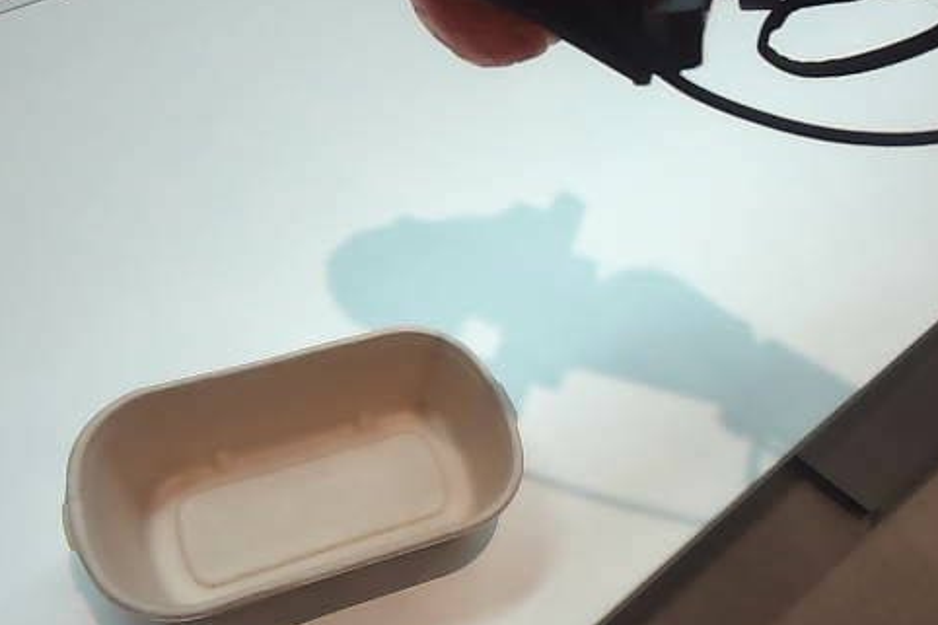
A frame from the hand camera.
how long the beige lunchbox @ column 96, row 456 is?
About 19.1 cm
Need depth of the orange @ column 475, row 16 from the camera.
About 32.1 cm
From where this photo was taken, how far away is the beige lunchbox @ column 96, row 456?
About 38.2 cm
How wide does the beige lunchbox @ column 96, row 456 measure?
About 12.1 cm
